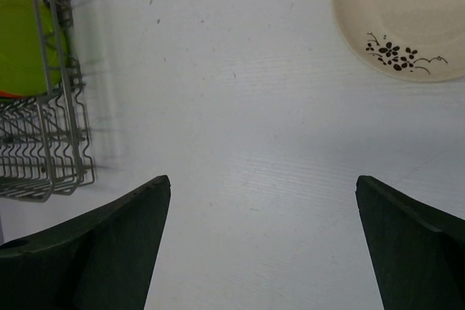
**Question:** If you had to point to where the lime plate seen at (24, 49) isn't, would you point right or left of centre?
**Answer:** Right

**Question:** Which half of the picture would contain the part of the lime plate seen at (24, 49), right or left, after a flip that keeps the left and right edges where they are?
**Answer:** Left

